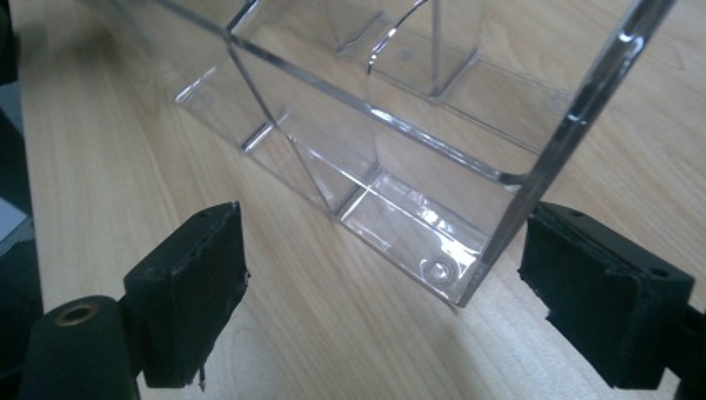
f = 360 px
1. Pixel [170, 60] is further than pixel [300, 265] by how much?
Roughly 3.8 in.
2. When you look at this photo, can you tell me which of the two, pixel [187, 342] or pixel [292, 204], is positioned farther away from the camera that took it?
It's pixel [292, 204].
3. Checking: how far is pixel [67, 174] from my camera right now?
The depth is 9.8 in.
